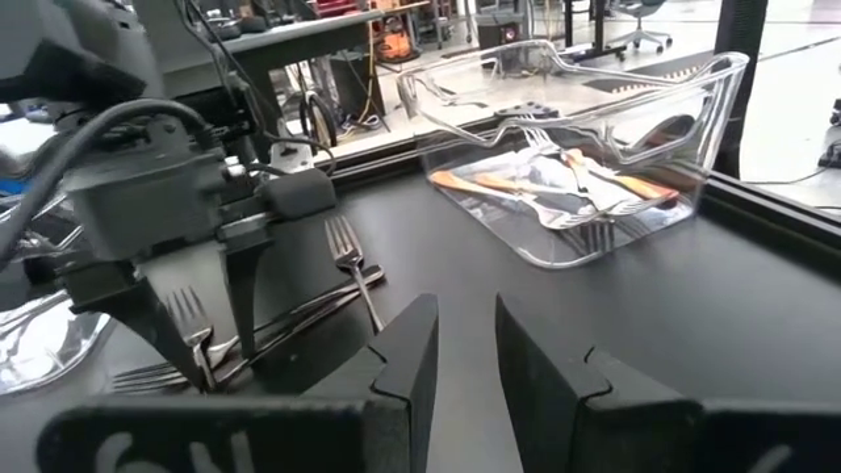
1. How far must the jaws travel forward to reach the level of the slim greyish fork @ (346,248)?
242 millimetres
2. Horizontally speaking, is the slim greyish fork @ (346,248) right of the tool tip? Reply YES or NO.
NO
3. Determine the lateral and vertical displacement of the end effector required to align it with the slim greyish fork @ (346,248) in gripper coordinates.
left: 80 millimetres / down: 82 millimetres
